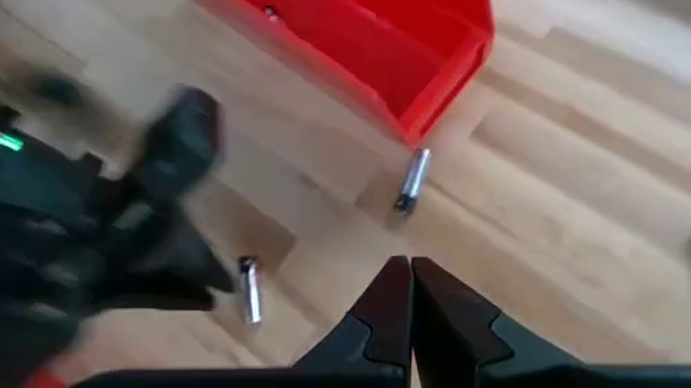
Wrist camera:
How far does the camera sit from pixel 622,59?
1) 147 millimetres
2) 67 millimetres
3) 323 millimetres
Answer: 3) 323 millimetres
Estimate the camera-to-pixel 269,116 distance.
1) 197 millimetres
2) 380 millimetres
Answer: 2) 380 millimetres
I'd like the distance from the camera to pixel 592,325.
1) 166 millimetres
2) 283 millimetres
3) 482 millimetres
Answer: 2) 283 millimetres
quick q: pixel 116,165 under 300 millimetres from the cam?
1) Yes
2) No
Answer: 2) No
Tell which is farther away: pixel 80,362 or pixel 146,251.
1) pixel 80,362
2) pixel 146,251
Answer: 1) pixel 80,362
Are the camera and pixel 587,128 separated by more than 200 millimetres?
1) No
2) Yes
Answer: 2) Yes
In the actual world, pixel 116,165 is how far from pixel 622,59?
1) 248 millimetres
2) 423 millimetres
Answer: 2) 423 millimetres
